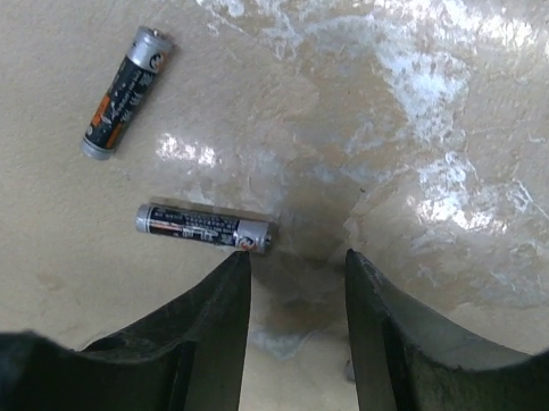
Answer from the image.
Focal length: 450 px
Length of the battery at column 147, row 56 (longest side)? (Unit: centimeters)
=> 4.3 centimeters
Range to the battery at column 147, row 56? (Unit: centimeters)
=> 12.5 centimeters
